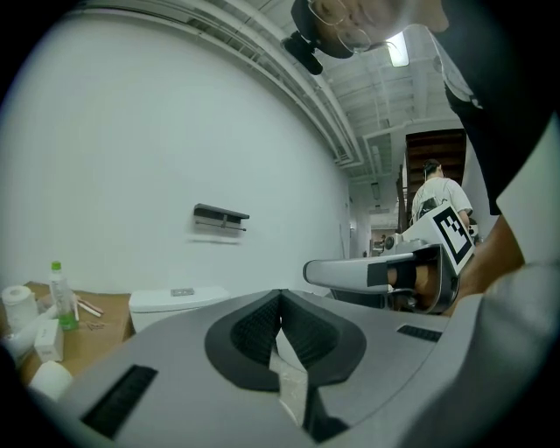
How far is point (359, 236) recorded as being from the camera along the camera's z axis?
141.19 inches

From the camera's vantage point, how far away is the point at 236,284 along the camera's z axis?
747 mm

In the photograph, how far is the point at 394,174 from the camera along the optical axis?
2438 mm

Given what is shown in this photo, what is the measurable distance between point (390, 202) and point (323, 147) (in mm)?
3390

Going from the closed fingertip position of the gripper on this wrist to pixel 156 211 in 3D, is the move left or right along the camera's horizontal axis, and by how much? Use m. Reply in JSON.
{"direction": "left", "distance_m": 0.553}

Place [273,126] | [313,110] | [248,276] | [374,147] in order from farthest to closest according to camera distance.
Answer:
[374,147]
[313,110]
[273,126]
[248,276]

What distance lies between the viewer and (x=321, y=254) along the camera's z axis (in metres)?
1.59

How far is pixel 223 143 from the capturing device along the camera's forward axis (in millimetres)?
719

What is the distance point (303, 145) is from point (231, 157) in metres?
1.04

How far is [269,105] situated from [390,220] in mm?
4118

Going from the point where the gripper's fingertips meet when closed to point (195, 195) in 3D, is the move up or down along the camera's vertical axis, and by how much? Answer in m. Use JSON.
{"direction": "up", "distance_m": 0.204}

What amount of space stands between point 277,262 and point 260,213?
0.40 m

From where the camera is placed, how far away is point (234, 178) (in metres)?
0.78

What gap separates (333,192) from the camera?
2040 millimetres

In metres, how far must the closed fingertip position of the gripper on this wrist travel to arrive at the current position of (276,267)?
0.93

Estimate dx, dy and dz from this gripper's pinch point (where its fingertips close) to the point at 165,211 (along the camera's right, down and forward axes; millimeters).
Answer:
(-523, -116, 388)

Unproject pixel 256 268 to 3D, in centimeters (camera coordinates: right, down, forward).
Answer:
(-14.5, 29.4, 86.6)

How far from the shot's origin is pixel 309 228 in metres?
1.40

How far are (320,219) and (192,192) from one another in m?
1.41

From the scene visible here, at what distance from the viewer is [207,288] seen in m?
0.49

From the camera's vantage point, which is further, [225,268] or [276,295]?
[225,268]

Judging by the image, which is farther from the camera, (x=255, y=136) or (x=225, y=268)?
(x=255, y=136)

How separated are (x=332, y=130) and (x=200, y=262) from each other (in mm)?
2480

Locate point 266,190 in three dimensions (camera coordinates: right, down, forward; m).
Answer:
(-0.088, -0.260, 0.968)

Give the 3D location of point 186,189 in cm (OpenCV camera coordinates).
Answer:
(-45.4, -17.7, 57.1)

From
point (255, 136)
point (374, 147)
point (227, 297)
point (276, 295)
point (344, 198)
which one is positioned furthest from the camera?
point (344, 198)

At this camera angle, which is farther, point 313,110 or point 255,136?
point 313,110
